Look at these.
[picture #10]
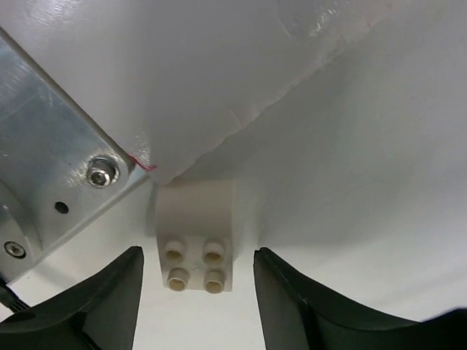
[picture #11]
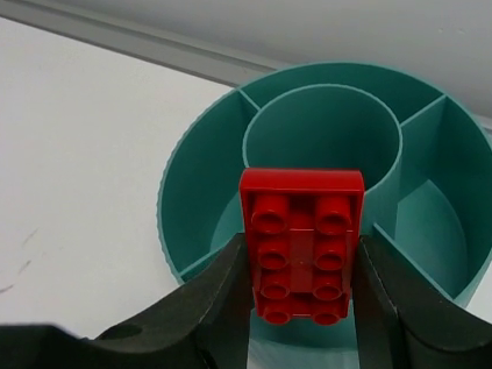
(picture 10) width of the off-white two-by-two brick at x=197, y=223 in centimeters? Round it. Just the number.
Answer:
3
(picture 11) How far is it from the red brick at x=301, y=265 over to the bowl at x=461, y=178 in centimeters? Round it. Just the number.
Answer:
13
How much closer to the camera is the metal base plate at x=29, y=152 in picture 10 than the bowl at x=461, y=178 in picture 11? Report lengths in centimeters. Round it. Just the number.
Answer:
13
